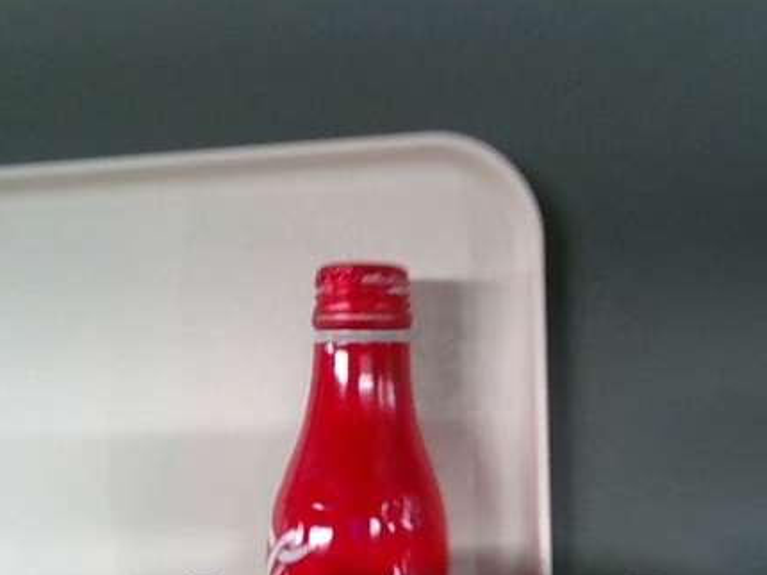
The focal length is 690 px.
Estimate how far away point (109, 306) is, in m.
0.259
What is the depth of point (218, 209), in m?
0.255
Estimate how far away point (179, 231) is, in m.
0.256
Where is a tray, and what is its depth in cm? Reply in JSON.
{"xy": [97, 372], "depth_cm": 25.9}
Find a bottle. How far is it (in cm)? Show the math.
Position in the image: (357, 533)
Opposite edges: (272, 522), (445, 522)
Apparent size = 445 - 272 = 173 px
Physical size ≈ 5.1 cm
Distance from the camera = focal length * physical size / apparent size = 690 * 5.1 / 173 = 20.3 cm
